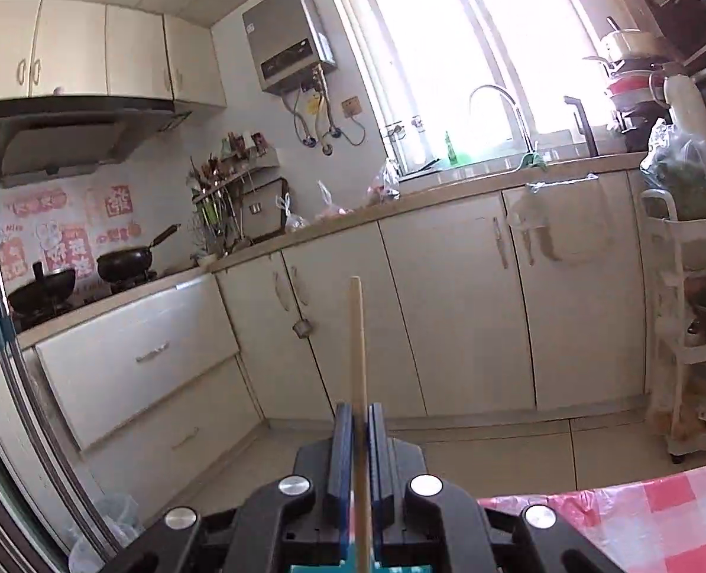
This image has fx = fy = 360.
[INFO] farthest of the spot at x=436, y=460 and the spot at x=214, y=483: The spot at x=214, y=483.
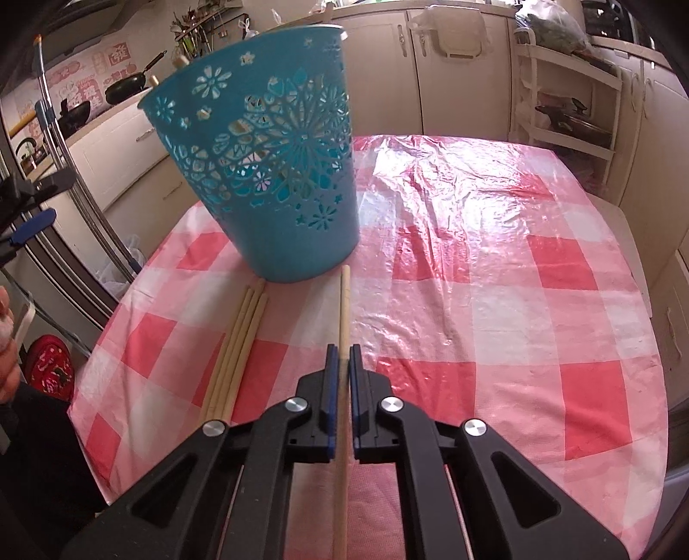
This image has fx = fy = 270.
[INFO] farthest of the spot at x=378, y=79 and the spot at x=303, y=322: The spot at x=378, y=79.
